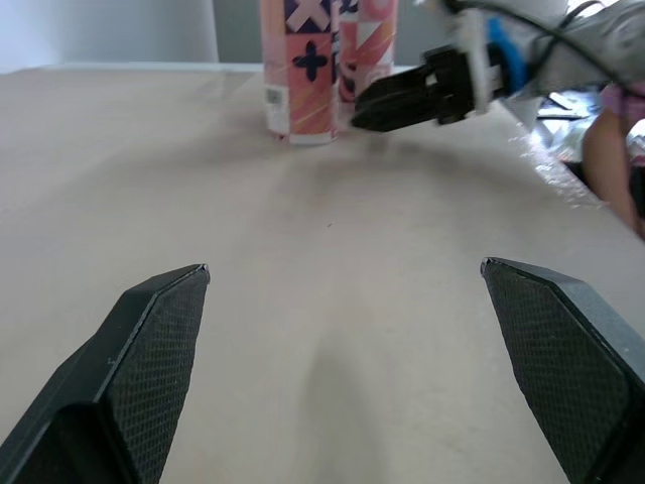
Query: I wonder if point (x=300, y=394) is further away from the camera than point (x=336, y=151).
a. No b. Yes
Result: a. No
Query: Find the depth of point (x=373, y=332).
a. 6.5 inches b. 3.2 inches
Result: a. 6.5 inches
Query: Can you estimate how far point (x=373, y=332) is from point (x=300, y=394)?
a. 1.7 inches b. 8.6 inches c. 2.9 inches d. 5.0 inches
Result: a. 1.7 inches
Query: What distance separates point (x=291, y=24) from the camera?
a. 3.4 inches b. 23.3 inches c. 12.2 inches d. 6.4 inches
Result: c. 12.2 inches
